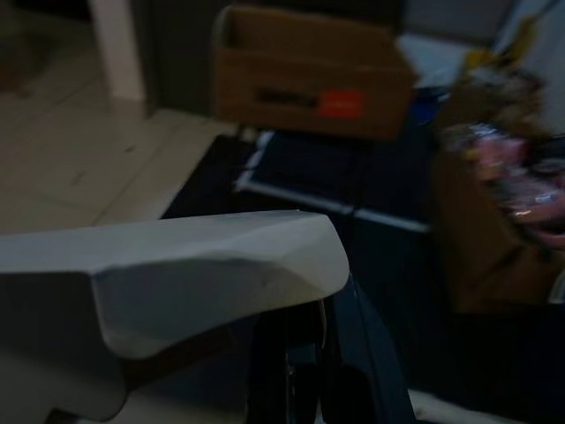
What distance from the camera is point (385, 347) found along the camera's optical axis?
0.071 metres

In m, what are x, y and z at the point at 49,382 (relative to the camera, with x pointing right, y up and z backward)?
(-0.043, -0.032, -0.067)

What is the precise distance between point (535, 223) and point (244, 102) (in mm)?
725

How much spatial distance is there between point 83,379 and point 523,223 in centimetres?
97.2

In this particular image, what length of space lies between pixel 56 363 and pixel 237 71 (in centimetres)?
77.6

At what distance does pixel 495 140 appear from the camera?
96.3cm

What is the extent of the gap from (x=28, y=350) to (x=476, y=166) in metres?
1.071

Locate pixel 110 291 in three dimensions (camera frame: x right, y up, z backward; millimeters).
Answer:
(-28, -14, -59)

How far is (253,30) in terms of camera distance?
38.24 inches

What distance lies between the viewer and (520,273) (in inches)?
31.63

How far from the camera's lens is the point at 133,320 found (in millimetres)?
61

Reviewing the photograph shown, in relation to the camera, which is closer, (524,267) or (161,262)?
(161,262)

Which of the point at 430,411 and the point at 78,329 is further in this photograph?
the point at 430,411

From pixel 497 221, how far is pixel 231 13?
84.4cm

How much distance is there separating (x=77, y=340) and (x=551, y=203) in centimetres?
104.6

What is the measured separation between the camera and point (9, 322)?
0.066 metres

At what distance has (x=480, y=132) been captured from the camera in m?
1.012

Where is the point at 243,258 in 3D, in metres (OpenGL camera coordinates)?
(-0.008, -0.010, -0.069)

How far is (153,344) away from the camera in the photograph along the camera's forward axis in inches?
2.50

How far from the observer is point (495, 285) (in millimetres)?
855

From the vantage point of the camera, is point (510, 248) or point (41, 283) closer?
point (41, 283)
